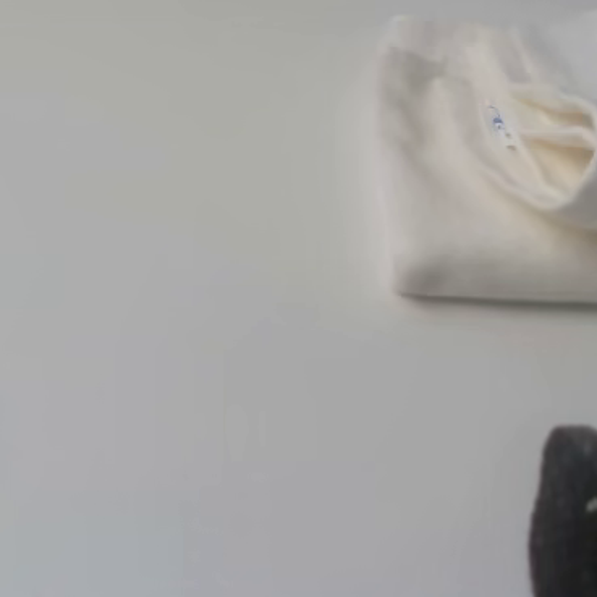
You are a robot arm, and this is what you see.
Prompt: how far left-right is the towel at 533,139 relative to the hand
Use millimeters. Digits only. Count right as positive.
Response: 162

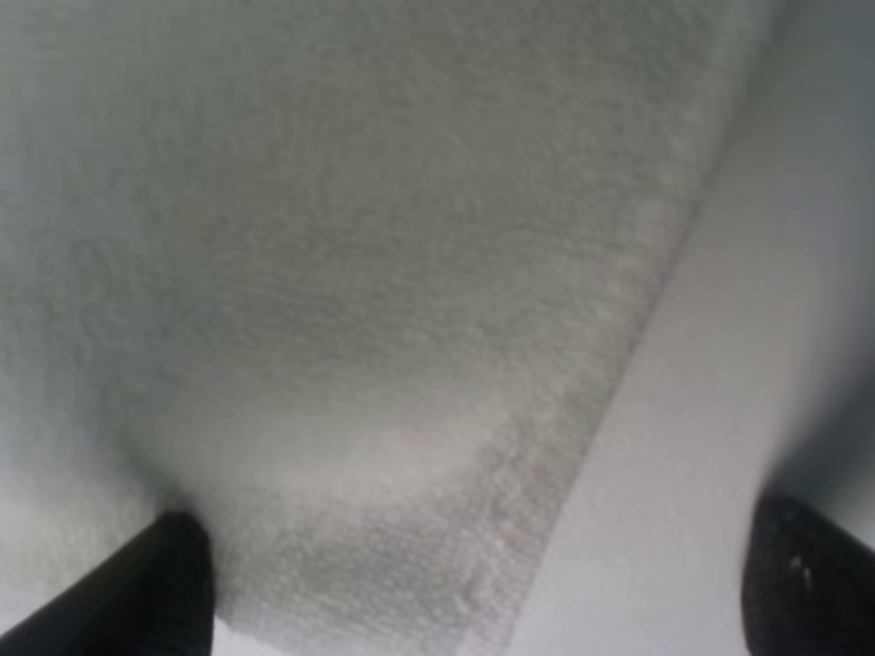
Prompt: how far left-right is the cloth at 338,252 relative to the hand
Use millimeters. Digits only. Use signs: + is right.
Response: -17

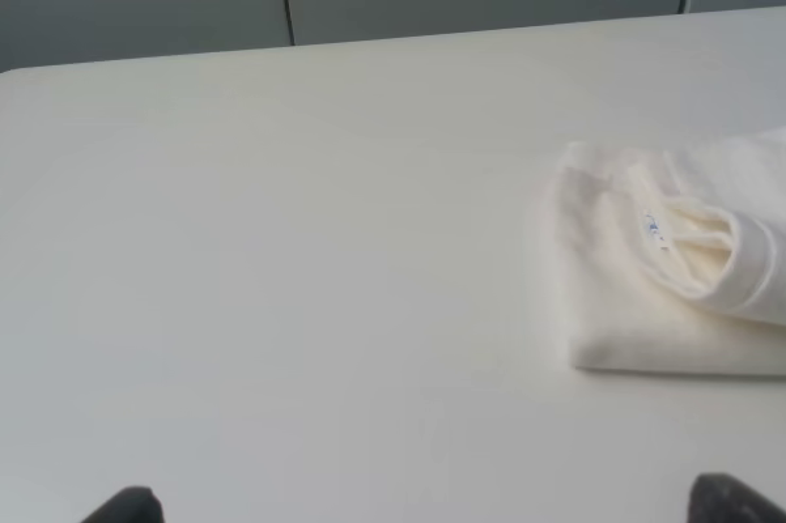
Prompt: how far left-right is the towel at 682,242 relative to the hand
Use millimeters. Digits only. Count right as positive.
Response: 161

